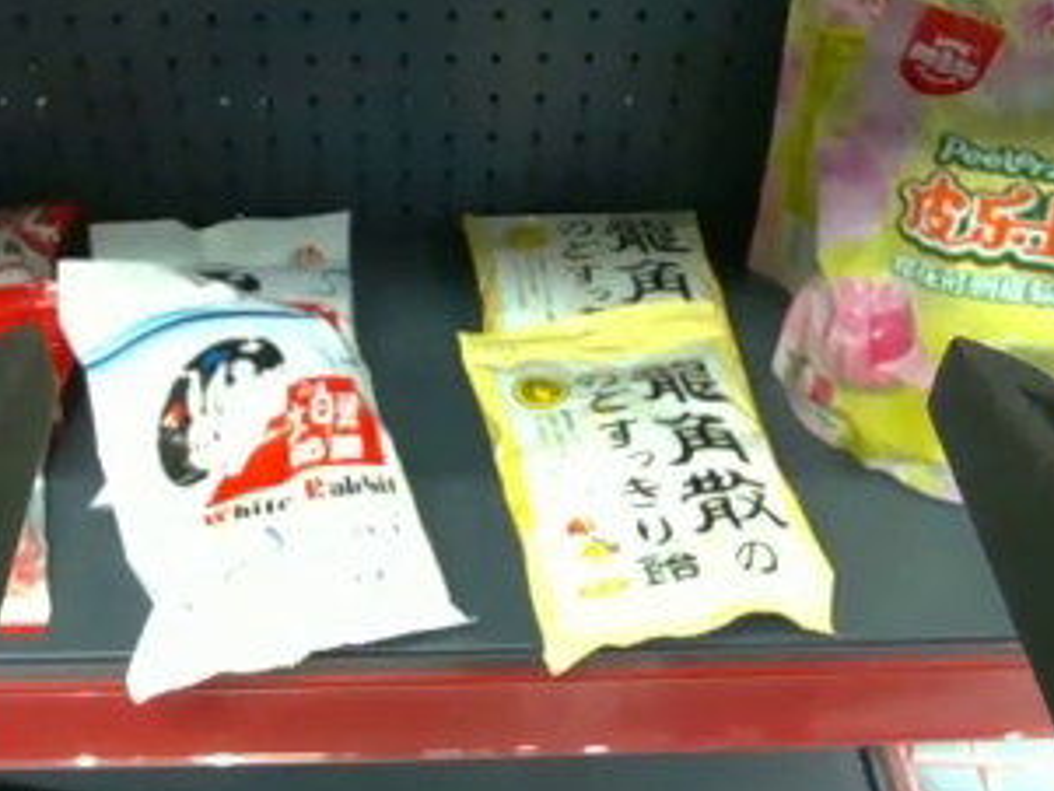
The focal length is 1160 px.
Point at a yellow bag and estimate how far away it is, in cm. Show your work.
Pixel: (646, 474)
Edge pixels: (516, 517), (767, 449)
Span in the image = √((767 - 516)² + (517 - 449)²) = 260 px
Physical span ≈ 11.4 cm
Depth = focal length × physical span / span in the image = 1160 × 11.4 / 260 = 50.9 cm
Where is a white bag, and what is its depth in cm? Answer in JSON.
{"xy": [243, 456], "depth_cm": 46.2}
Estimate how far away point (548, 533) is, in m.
0.471
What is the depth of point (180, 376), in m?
0.471
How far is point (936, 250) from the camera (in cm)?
45.9
